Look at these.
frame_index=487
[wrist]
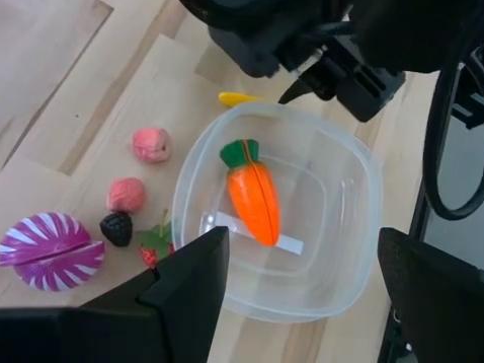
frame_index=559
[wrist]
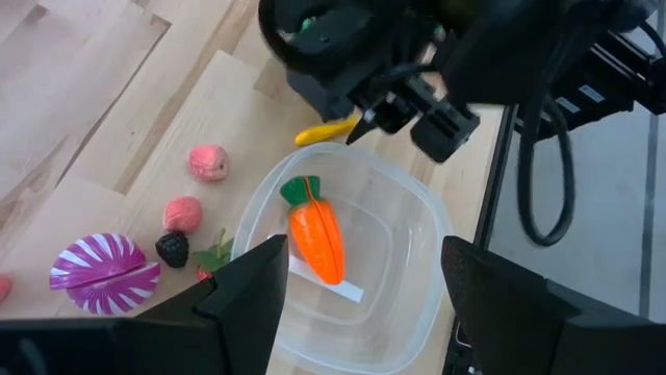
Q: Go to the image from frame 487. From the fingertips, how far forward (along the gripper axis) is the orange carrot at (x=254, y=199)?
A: 14.9cm
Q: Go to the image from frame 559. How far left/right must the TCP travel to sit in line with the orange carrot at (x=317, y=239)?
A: Left 2.5cm
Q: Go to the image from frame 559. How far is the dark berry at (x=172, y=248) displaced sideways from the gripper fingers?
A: Left 13.2cm
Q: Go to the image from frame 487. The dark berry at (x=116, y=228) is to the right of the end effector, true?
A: Nope
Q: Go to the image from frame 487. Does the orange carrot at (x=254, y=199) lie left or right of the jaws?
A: Left
